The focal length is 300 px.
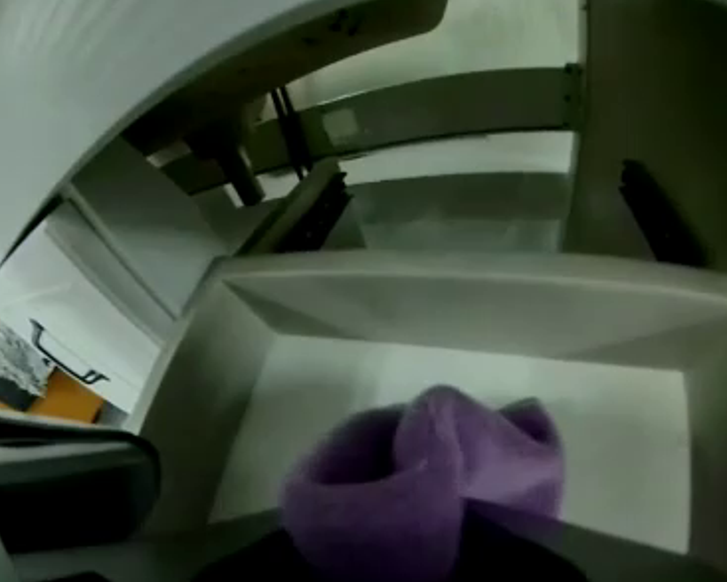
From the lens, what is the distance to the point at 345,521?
0.193 ft

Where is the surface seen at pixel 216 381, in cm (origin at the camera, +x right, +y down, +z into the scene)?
(-7.7, 4.5, 14.6)

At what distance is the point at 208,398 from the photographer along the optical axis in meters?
0.141

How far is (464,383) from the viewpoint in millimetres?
127

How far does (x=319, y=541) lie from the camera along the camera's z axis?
60 millimetres

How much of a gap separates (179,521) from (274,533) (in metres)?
0.097

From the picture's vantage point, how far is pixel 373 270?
12.1 centimetres

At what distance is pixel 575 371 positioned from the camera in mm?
110

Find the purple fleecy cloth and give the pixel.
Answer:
[426, 485]

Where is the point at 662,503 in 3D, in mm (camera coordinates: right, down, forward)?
(114, 77, 62)

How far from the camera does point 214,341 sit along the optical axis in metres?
0.147

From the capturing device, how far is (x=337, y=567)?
57 millimetres
